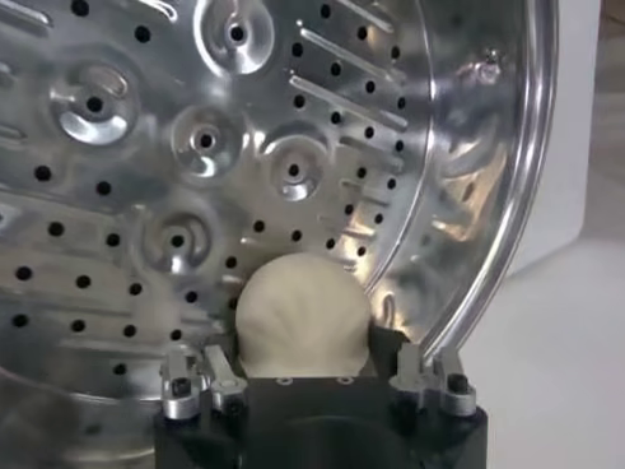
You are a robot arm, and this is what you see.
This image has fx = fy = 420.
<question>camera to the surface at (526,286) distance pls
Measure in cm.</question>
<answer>Somewhere near 57.9 cm.</answer>
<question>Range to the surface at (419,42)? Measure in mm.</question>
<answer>242 mm.</answer>
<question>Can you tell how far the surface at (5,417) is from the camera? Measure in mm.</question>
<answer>The depth is 178 mm.</answer>
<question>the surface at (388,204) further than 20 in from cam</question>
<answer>no</answer>
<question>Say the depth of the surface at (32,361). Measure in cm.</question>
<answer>Approximately 19.0 cm.</answer>
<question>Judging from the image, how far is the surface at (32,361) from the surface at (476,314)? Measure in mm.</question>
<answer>It comes to 218 mm.</answer>
